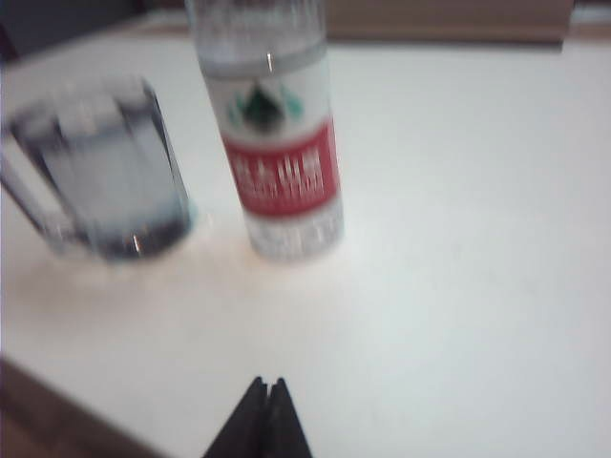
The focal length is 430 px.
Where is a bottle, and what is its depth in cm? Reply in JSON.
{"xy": [262, 48], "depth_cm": 18.8}
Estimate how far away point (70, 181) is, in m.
0.237
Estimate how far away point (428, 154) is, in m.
0.355
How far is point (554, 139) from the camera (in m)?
0.348
